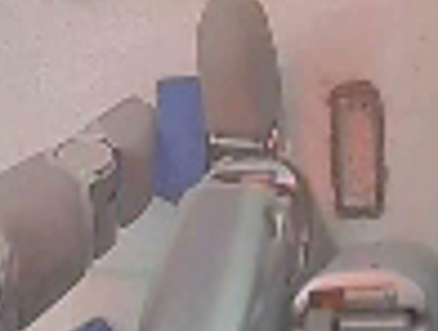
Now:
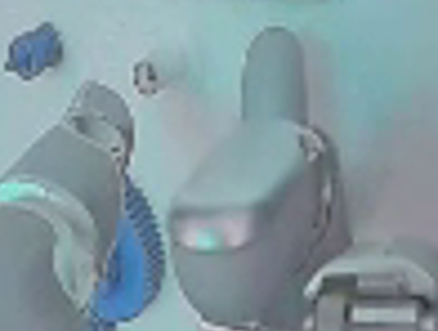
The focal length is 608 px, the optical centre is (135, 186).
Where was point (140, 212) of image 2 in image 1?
out of view
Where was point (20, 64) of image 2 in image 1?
out of view
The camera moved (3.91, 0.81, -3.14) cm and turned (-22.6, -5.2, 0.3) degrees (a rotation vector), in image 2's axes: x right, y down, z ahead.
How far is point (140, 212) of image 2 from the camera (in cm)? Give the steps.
In image 1: out of view, so can't triangulate
Estimated depth ≈ 21.8 cm
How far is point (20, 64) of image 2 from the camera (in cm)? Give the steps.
In image 1: out of view, so can't triangulate
Estimated depth ≈ 20.9 cm
